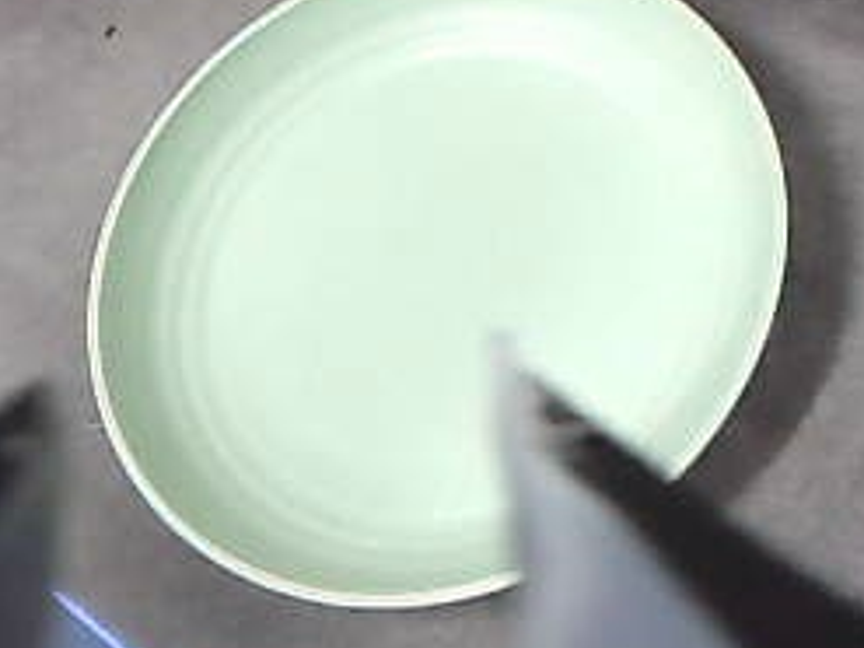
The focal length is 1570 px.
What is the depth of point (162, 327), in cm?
47.3
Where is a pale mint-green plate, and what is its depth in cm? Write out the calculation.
Pixel: (470, 141)
Edges: (127, 470), (737, 67)
Span in pixels = √((737 - 127)² + (470 - 67)²) = 731 px
True span ≈ 19.7 cm
Depth = focal length × true span / span in pixels = 1570 × 19.7 / 731 = 42.3 cm
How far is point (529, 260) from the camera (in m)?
0.434
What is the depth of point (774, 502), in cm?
37.7
